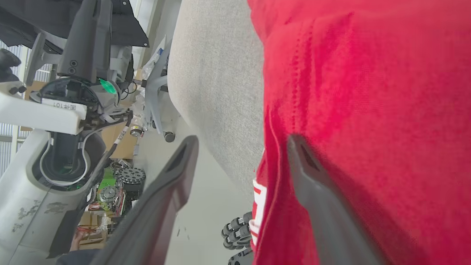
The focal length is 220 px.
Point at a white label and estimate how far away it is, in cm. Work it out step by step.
Position in the image: (78, 108)
Edge pixels: (50, 99), (86, 113)
Size in pixels = √((86 − 50)² + (113 − 99)²) = 39 px
Actual size ≈ 3.0 cm
Distance = focal length × actual size ÷ size in pixels = 220 × 3.0 ÷ 39 = 16.9 cm
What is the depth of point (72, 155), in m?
0.18
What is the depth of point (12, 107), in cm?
15.4
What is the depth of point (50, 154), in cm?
18.1
